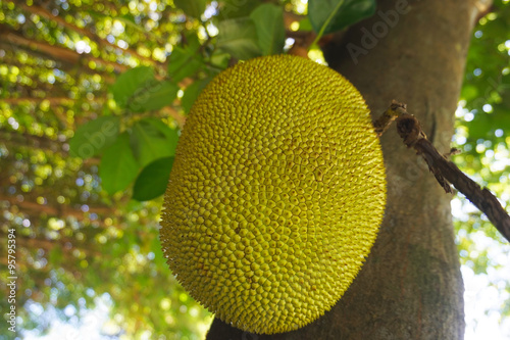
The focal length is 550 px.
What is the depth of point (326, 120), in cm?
68.9
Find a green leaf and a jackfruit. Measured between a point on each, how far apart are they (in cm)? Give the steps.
Green leaf: pixel (117, 165), depth ≈ 99.7 cm
Jackfruit: pixel (272, 194), depth ≈ 64.5 cm
Offset across the image ≈ 27.1 cm
Depth offset = 99.7 - 64.5 = 35.2 cm
Distance = √(offset across the image² + depth offset²) = √(27.1² + 35.2²) = 44.4 cm
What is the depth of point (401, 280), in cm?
68.2
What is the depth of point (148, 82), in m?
0.941
